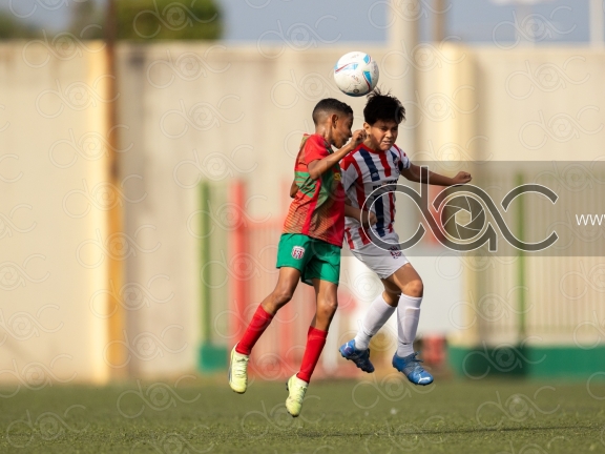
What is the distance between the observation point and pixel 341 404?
33.2 ft

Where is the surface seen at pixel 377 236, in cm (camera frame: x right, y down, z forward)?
(53, 7, 751)

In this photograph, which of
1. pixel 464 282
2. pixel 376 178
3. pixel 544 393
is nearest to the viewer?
pixel 376 178

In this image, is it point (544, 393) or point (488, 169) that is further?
point (488, 169)

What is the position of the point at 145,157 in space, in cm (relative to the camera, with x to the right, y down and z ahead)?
(-228, -102, 1554)

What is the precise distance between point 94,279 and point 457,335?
5.26m

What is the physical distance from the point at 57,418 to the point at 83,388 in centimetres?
504

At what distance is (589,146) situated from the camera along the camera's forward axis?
51.6 ft

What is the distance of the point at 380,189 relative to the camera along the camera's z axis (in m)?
7.38

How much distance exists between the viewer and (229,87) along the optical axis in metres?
15.6

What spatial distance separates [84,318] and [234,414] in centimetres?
732

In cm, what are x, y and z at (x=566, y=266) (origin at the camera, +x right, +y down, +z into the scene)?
(366, 55, 1457)

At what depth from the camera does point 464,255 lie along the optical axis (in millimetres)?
14619

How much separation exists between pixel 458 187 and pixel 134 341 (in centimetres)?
515

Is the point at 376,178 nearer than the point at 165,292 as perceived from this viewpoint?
Yes

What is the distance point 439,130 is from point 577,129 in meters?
2.09

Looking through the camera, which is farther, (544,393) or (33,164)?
(33,164)

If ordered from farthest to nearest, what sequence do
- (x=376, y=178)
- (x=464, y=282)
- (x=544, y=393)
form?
(x=464, y=282) → (x=544, y=393) → (x=376, y=178)

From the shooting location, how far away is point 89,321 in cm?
1550

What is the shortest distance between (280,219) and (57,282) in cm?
336

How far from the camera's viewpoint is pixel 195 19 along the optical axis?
31908 millimetres

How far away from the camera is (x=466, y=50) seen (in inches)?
615

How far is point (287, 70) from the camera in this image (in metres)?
15.6
